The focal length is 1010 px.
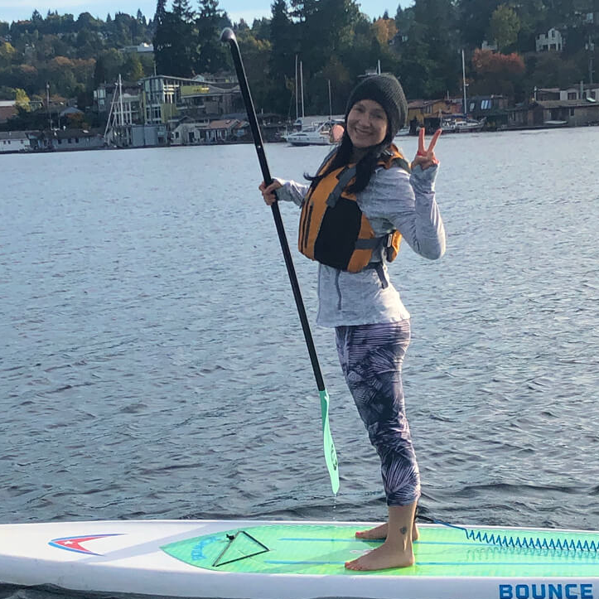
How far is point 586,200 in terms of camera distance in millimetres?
39470

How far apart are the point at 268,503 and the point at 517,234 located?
73.8 ft

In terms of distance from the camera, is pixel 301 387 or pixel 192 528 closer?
pixel 192 528

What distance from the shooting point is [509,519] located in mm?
8301

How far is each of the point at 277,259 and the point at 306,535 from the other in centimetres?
2025

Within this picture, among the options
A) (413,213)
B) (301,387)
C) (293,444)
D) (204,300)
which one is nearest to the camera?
(413,213)

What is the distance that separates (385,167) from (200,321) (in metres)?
12.7

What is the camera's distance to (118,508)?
29.4 ft

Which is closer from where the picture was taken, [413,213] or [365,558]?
[413,213]

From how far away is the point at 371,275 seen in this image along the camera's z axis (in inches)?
238

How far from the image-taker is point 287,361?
14.7 meters

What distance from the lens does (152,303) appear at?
20.5 m

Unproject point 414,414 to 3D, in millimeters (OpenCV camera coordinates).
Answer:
(1310, 1311, 11547)

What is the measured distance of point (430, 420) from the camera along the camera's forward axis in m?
11.3

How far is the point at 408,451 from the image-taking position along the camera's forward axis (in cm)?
626

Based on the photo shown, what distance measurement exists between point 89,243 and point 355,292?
2812cm

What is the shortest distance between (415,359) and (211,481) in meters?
5.40

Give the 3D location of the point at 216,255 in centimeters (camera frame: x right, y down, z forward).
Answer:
(-237, -125, 2891)

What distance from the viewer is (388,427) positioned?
6212mm

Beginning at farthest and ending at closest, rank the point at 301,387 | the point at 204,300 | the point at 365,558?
the point at 204,300 > the point at 301,387 > the point at 365,558

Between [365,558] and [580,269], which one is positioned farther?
[580,269]

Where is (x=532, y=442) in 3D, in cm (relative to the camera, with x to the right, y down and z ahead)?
(236, 145, 1030)

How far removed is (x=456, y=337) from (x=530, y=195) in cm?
2900
